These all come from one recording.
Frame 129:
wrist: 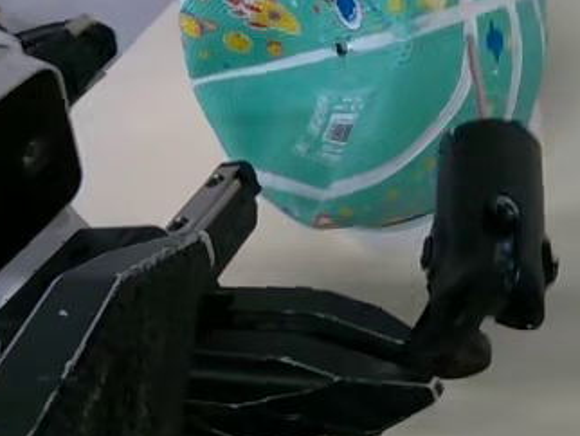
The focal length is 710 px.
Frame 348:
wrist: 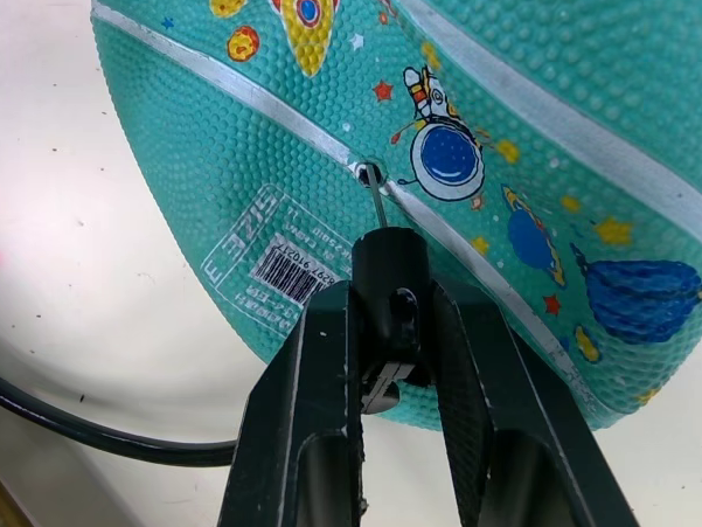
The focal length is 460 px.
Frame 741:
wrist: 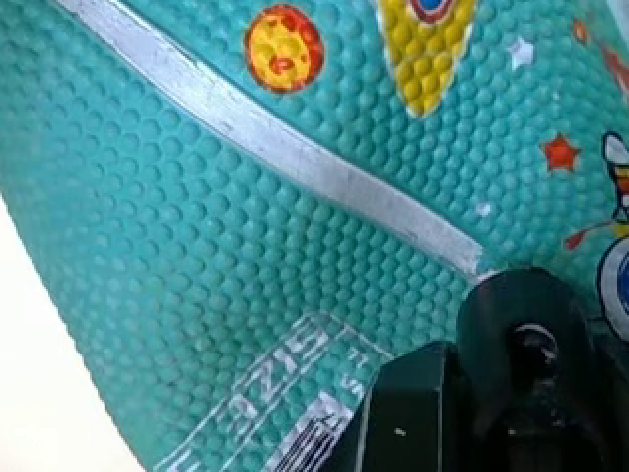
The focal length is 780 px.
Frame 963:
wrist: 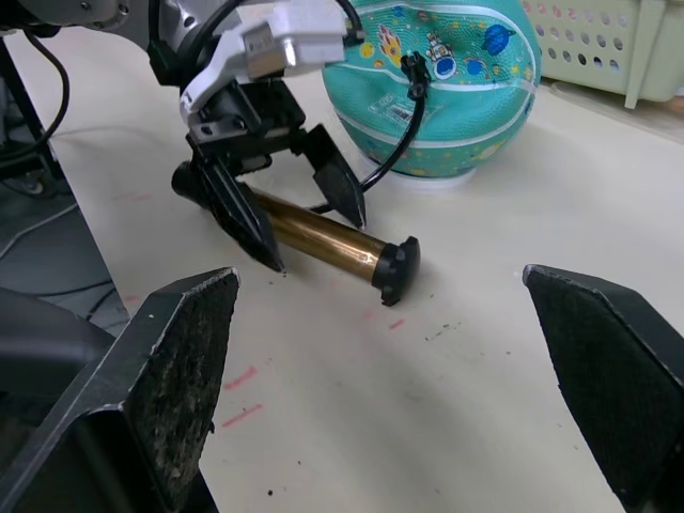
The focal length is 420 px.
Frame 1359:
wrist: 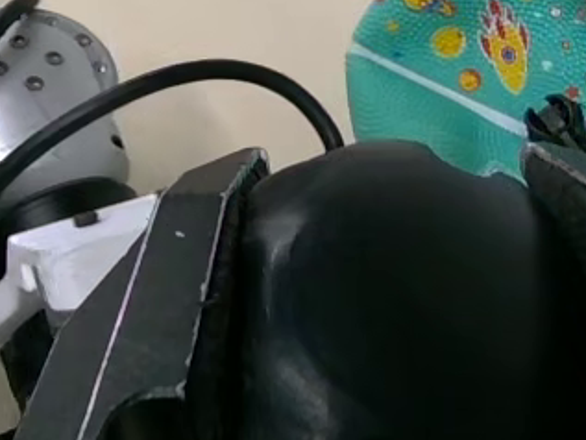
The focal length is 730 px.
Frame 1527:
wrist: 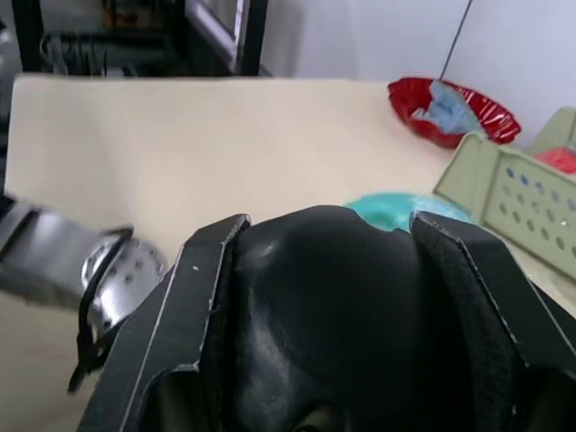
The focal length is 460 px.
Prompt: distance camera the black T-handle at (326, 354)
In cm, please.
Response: 6.9 cm

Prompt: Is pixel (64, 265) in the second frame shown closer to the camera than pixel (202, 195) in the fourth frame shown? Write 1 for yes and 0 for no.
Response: 1

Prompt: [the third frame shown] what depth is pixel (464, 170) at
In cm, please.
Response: 10.2 cm

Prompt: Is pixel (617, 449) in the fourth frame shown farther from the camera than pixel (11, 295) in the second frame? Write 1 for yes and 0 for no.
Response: 0

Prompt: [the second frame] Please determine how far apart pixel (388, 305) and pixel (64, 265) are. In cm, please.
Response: 16.3 cm

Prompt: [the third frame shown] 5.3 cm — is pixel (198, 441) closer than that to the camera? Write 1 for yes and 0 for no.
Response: 0

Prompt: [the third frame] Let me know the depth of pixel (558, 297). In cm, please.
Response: 9.3 cm

